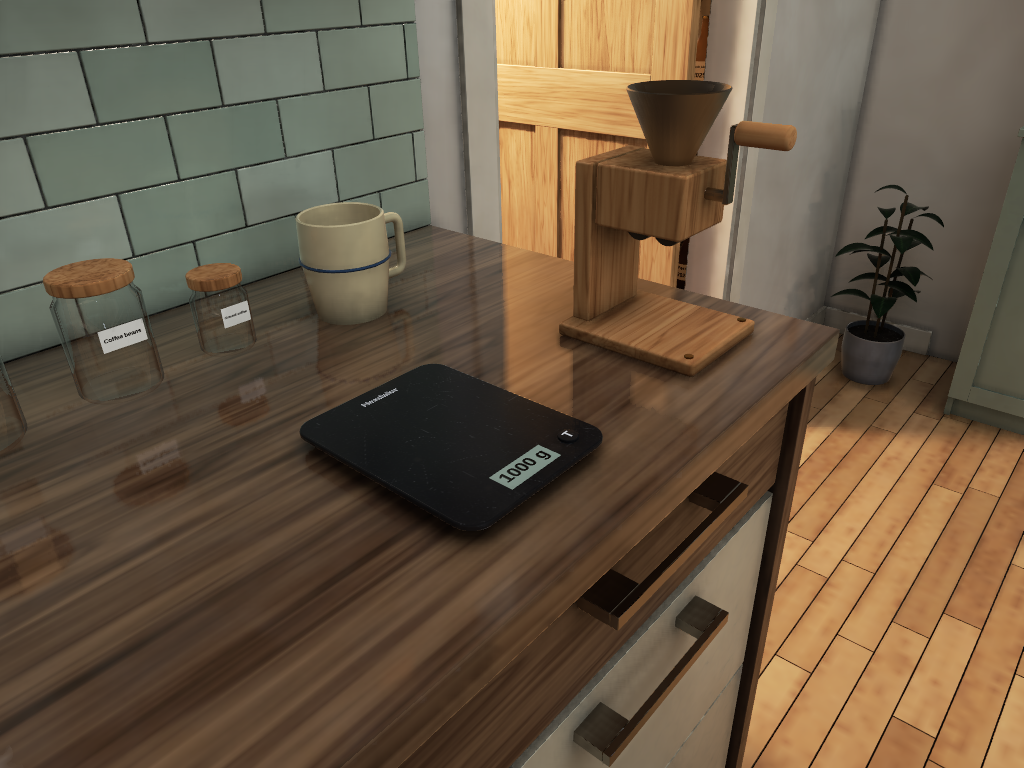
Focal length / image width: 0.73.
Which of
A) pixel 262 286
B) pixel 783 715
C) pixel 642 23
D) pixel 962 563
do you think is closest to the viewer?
pixel 262 286

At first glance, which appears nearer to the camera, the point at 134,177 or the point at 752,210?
the point at 134,177

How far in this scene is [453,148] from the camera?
1232 millimetres

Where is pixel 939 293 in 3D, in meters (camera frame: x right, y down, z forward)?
(1.511, -0.320, 2.674)

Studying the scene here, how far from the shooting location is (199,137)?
90.8 cm

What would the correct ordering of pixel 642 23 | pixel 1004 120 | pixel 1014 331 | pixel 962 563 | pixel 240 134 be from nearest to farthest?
1. pixel 240 134
2. pixel 962 563
3. pixel 642 23
4. pixel 1014 331
5. pixel 1004 120

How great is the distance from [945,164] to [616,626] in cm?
253.3

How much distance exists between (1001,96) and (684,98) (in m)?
2.239

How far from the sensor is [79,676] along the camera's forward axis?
448 mm

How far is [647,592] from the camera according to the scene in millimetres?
604

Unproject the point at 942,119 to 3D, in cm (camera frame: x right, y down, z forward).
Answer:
(140.5, -86.4, 247.0)

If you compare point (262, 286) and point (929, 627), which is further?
point (929, 627)

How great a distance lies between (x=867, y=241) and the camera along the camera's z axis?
276.9 centimetres

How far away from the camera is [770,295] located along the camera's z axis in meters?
2.504

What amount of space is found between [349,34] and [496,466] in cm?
71.3

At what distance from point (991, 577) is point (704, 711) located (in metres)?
1.167

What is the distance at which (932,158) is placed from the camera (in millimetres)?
2531

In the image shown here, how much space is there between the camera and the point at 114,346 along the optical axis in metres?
0.709

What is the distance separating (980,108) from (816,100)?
0.559m

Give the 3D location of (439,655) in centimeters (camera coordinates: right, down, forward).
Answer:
(-4.4, 16.4, 45.6)

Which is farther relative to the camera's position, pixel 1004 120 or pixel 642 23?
pixel 1004 120

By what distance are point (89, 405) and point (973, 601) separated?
180.8 centimetres

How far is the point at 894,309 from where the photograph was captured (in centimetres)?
279.7
